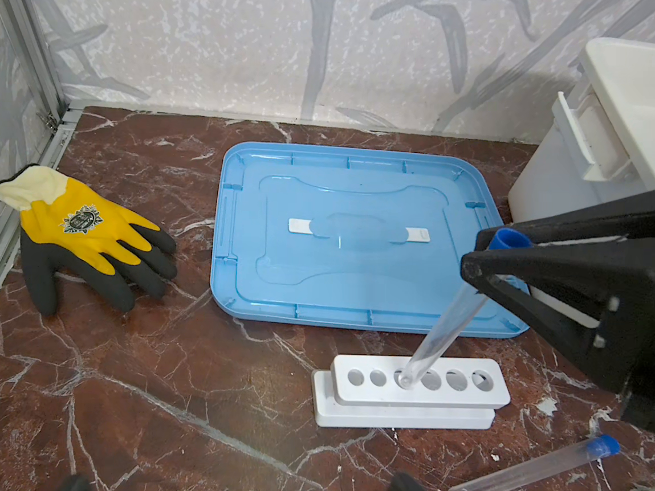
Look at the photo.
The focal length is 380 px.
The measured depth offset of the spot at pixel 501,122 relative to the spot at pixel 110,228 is 11.9 in.
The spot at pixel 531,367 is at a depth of 16.8 in.
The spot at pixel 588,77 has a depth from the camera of 16.7 in.
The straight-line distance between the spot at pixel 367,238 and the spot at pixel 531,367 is 7.8 in.
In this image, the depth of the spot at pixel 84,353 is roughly 12.4 in.
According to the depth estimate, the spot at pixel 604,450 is 14.9 in from the camera.
